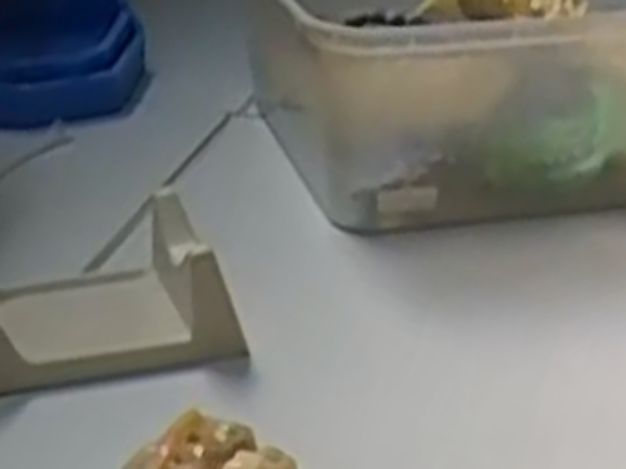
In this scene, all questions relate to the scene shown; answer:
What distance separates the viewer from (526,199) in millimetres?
444

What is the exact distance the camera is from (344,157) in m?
0.43

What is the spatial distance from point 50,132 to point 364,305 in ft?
0.47

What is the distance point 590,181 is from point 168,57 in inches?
16.15

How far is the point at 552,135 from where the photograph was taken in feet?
1.43

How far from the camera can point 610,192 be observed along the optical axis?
452 mm

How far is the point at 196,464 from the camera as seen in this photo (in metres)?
0.32

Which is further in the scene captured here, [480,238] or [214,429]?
[480,238]

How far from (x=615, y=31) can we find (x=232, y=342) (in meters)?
0.16

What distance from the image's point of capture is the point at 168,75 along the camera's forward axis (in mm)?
809

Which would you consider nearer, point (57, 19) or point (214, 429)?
point (214, 429)

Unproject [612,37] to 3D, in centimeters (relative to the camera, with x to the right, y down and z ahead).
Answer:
(9.6, -6.3, 43.1)

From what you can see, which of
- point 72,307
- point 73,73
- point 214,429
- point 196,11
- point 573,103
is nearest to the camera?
point 214,429

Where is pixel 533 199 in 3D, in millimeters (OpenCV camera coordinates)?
(73, -11, 445)

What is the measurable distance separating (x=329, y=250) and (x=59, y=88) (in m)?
0.14

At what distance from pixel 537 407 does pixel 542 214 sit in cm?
6.4

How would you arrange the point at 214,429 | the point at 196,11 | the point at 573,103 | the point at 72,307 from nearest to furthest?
the point at 214,429, the point at 72,307, the point at 573,103, the point at 196,11

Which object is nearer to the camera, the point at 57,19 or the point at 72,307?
the point at 72,307

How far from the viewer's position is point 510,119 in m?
0.43

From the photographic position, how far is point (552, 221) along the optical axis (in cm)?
44.6

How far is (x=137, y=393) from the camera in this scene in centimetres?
35.8

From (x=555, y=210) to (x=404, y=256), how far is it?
0.182 ft

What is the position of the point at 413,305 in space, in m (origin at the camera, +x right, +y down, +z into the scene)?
(0.033, 0.023, 0.439)
